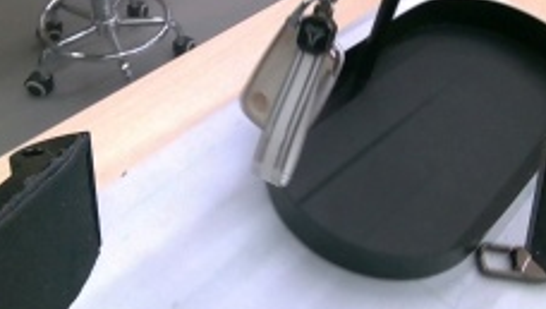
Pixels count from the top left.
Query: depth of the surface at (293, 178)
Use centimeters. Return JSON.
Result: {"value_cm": 34.5}
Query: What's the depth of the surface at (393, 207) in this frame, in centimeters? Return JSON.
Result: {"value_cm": 33.8}
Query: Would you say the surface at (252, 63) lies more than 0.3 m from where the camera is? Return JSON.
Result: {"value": true}
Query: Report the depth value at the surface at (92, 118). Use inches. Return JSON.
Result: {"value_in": 15.4}
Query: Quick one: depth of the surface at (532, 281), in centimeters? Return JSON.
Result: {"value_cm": 31.3}
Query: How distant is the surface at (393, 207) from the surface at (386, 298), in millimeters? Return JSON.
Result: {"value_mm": 64}
